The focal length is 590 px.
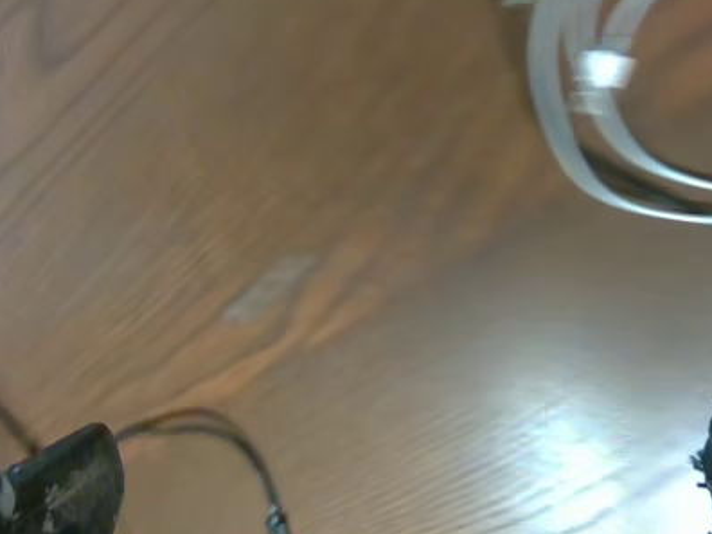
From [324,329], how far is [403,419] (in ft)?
0.23

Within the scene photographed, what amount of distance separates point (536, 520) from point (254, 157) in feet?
0.86

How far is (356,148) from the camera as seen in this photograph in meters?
0.31

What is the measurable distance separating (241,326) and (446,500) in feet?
0.54

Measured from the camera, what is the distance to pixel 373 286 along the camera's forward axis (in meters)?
0.33

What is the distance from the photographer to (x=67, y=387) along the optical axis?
0.48 m

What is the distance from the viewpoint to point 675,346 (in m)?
0.26

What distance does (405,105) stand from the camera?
29.5 cm

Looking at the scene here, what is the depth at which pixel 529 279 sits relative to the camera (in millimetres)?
288

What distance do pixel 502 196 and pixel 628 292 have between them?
0.07 metres

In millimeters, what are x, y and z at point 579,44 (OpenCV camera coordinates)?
(100, -99, 252)

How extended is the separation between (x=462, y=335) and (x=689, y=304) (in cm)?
11.1

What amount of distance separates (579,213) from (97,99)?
30.8 centimetres

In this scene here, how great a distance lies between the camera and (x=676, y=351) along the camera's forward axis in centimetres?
26.4

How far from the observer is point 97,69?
381 millimetres

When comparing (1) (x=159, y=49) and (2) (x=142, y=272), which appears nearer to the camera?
(1) (x=159, y=49)

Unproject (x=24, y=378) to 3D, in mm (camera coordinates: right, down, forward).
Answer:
(-273, 92, 499)

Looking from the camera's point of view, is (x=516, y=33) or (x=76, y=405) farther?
(x=76, y=405)

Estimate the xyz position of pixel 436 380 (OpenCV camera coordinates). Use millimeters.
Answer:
(45, 64, 326)

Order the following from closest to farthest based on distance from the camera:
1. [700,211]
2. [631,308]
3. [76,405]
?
[700,211], [631,308], [76,405]

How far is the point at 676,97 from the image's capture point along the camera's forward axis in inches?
9.44

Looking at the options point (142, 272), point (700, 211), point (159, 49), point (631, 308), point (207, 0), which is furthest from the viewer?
point (142, 272)

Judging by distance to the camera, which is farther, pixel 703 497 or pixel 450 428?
pixel 450 428
